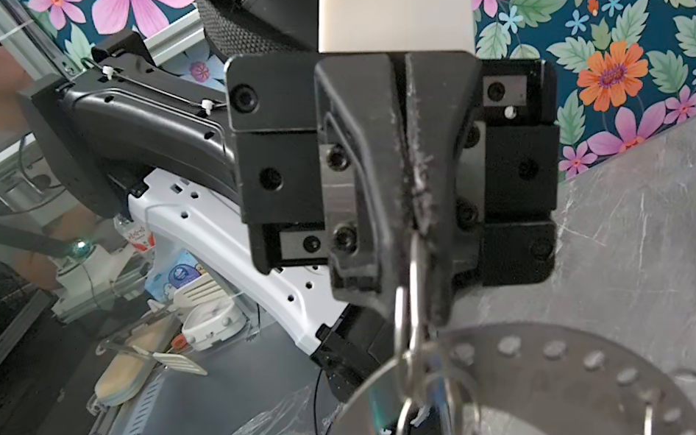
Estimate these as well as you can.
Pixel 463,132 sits 11.6cm from the camera.
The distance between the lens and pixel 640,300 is 45.1cm.
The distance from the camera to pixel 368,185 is 9.5cm.
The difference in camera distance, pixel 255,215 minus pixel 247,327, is -65.9cm.
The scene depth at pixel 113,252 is 131.5cm.
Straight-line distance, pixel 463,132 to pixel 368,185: 3.5cm.
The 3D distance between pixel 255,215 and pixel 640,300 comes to 43.6cm.
